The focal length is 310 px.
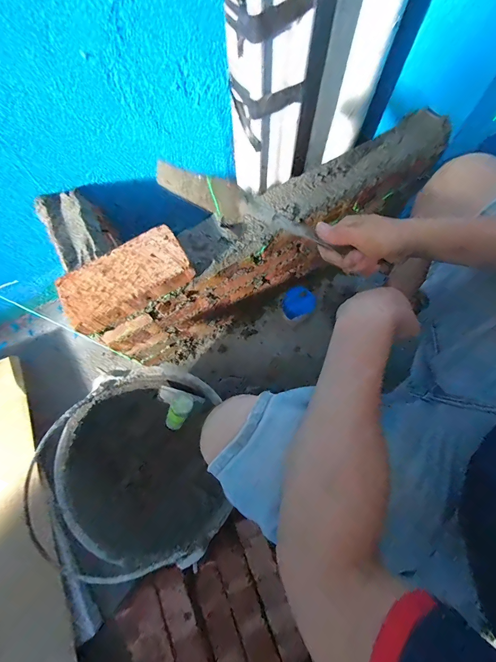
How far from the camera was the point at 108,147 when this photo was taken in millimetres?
581

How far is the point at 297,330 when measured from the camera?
2.782ft

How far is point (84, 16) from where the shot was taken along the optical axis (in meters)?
0.41

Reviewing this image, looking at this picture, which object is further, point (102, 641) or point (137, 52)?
point (102, 641)

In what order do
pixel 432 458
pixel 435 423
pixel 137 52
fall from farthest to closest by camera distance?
pixel 137 52 > pixel 435 423 > pixel 432 458

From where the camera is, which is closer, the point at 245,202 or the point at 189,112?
the point at 245,202

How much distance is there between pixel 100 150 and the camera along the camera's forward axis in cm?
58.1

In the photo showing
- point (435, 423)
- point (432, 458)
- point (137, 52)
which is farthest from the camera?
point (137, 52)

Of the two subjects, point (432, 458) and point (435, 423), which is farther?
point (435, 423)

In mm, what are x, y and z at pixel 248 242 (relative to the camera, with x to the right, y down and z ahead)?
(1, -165, 567)

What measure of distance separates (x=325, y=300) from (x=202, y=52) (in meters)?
0.59

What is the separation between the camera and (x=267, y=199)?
1.905 ft

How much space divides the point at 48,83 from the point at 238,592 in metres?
0.86

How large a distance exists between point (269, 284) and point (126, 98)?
445 millimetres

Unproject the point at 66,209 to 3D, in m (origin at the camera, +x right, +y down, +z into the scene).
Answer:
(-0.359, -0.240, 0.603)

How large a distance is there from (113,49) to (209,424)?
0.57 meters

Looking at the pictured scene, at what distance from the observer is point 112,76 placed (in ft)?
1.61

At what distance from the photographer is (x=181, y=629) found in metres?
0.49

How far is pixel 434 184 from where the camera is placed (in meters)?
0.49

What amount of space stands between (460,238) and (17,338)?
3.411 ft

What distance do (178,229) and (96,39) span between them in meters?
0.31

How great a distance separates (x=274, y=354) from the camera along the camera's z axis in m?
0.84

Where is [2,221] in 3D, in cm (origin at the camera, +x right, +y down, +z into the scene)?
(-49.1, -21.9, 61.3)
